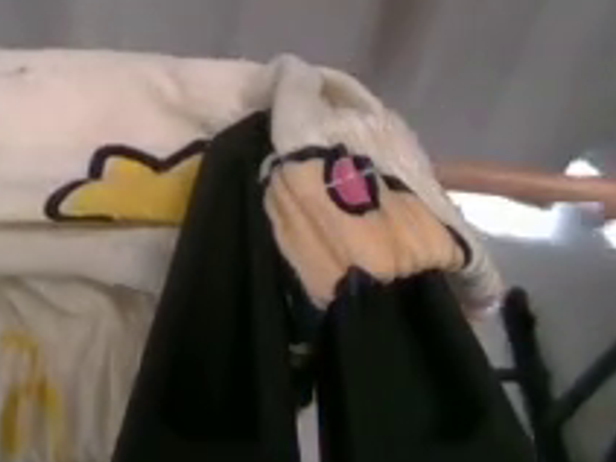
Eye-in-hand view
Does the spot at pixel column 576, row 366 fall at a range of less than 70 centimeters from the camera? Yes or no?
no

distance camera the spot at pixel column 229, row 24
approximately 123 centimeters

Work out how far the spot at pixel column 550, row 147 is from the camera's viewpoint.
approximately 150 centimeters

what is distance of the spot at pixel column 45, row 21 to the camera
approximately 119 centimeters

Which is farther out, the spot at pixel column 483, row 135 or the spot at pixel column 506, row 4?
the spot at pixel column 483, row 135

